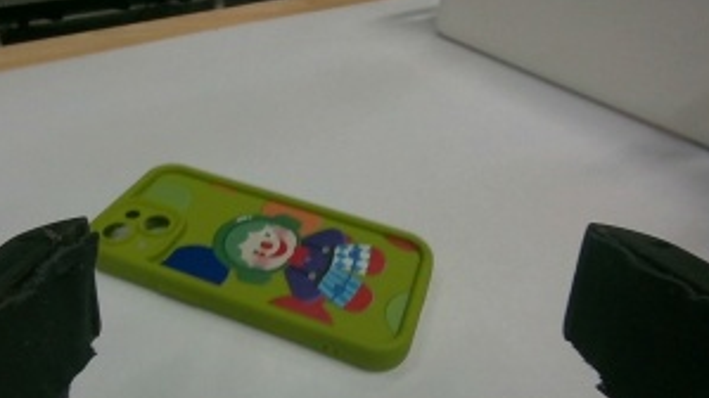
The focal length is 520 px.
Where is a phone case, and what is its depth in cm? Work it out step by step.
Position in the image: (299, 268)
Edges: (110, 208), (420, 311)
Size in pixels = sqrt((420 - 110)^2 + (311 - 208)^2) = 327 px
True size ≈ 14.9 cm
Depth = focal length * true size / size in pixels = 520 * 14.9 / 327 = 23.7 cm
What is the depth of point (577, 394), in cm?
19.9
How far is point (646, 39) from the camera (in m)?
0.35
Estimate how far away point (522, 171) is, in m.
0.32
